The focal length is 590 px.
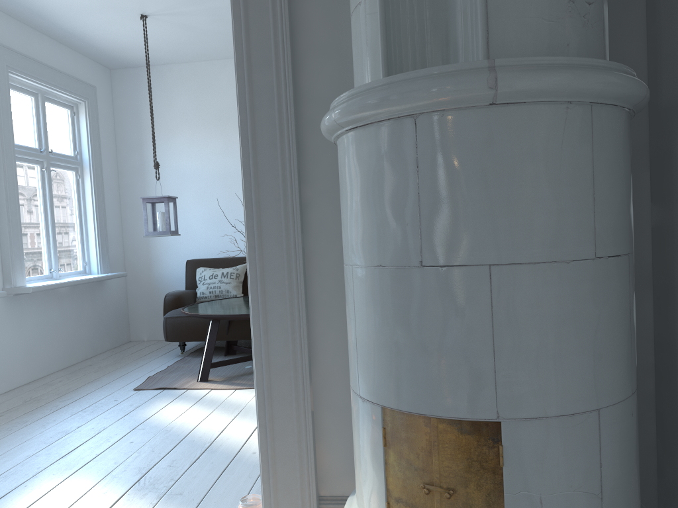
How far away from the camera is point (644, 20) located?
1695mm

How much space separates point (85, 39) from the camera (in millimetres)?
5089

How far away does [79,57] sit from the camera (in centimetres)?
544

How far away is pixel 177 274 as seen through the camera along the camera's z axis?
6.06m

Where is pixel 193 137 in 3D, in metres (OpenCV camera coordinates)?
(-1.48, -1.29, 5.95)

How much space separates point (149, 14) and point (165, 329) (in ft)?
8.50

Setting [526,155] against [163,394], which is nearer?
[526,155]

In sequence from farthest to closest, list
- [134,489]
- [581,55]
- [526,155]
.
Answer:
[134,489] → [581,55] → [526,155]

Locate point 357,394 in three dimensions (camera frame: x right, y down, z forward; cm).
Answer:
(5, 32, 143)

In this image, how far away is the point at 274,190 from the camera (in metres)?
1.80

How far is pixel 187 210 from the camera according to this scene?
19.7ft

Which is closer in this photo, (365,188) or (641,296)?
(365,188)

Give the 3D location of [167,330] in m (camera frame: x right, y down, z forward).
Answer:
(-1.49, 0.57, 5.12)

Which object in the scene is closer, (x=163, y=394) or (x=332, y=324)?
(x=332, y=324)

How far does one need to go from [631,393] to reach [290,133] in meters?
1.15

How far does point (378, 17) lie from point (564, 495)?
109cm

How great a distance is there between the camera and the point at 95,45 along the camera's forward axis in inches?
208

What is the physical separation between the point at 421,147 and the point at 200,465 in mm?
2037

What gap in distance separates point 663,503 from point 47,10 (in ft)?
16.1

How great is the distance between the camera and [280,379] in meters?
1.83

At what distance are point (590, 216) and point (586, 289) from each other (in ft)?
0.48

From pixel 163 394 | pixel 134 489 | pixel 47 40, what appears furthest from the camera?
pixel 47 40

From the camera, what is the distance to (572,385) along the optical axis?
1.19m
